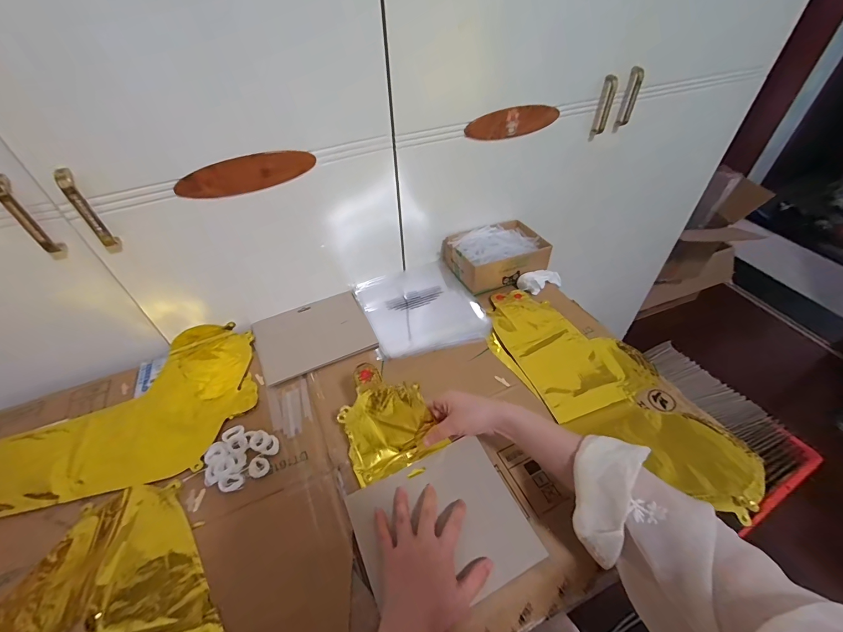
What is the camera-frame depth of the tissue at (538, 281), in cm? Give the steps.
Edge pixels: (517, 287), (559, 275)
Real size across the view ~ 9.0 cm
Size in pixels = sqrt((559 - 517)**2 + (287 - 275)**2) = 44 px
Focal length ~ 360 px
Depth = focal length * real size / size in pixels = 360 * 9.0 / 44 = 73.6 cm
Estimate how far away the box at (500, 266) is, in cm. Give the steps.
Edge pixels: (448, 268), (549, 242)
Real size across the view ~ 21.6 cm
Size in pixels = sqrt((549 - 448)**2 + (268 - 242)**2) = 104 px
Depth = focal length * real size / size in pixels = 360 * 21.6 / 104 = 74.8 cm
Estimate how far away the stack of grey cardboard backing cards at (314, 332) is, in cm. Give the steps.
Edge pixels: (258, 356), (366, 318)
Real size across the view ~ 21.0 cm
Size in pixels = sqrt((366 - 258)**2 + (356 - 318)**2) = 114 px
Depth = focal length * real size / size in pixels = 360 * 21.0 / 114 = 66.3 cm
